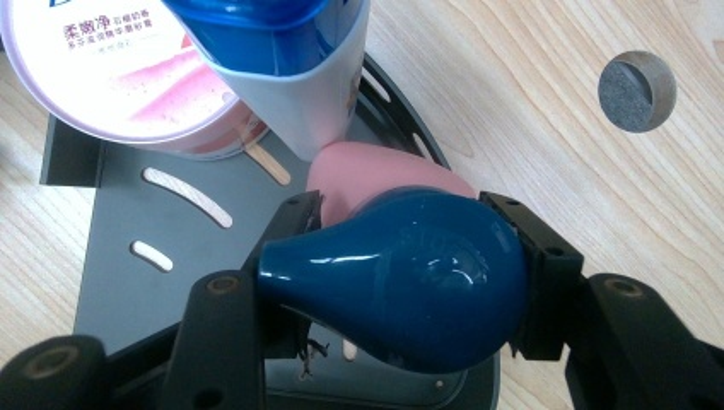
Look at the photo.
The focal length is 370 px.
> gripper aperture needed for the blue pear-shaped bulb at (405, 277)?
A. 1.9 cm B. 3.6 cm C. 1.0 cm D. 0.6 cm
B. 3.6 cm
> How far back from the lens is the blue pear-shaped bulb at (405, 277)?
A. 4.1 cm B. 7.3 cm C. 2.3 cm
B. 7.3 cm
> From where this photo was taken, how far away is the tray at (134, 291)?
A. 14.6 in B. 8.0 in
B. 8.0 in
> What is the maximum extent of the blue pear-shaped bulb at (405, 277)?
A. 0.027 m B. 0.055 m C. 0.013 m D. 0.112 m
B. 0.055 m
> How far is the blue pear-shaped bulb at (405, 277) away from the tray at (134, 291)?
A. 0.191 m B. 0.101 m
A. 0.191 m
